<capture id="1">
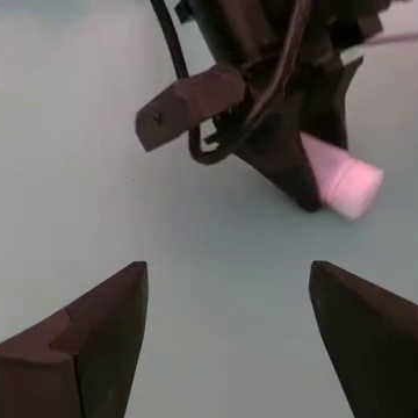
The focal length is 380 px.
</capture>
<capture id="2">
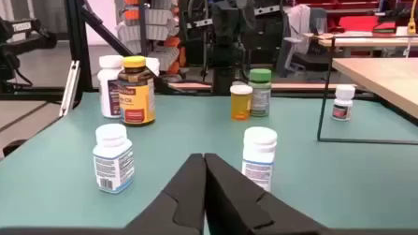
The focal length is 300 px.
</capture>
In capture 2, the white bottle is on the left.
